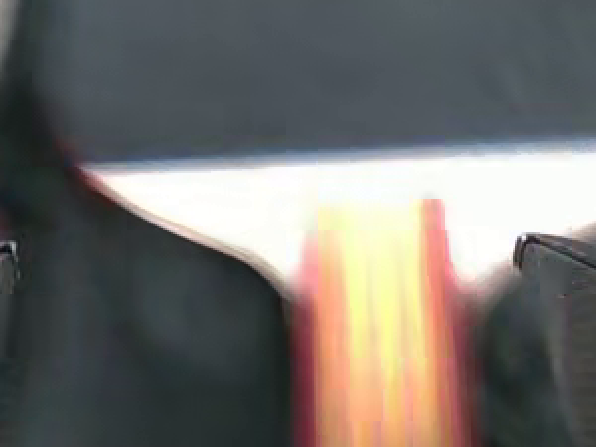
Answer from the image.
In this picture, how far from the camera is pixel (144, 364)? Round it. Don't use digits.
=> sixteen centimetres
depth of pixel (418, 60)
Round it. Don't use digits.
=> twenty centimetres
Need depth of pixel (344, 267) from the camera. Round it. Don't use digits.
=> fifteen centimetres
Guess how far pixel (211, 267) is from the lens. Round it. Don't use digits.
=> seventeen centimetres
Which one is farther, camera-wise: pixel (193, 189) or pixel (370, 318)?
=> pixel (193, 189)
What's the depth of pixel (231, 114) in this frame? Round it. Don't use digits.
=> nineteen centimetres
